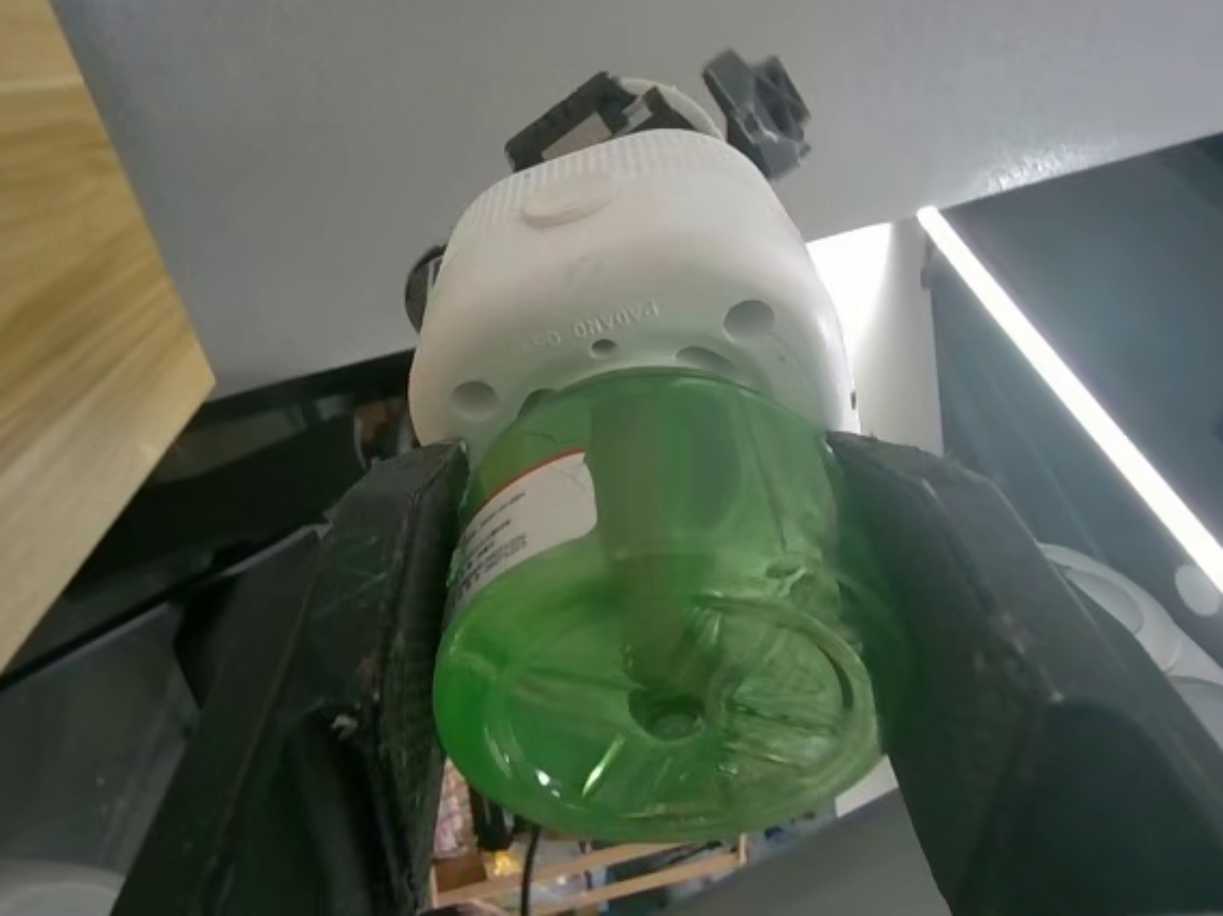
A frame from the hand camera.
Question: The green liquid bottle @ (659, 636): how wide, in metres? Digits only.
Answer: 0.040

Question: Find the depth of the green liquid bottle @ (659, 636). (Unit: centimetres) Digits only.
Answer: 7.1

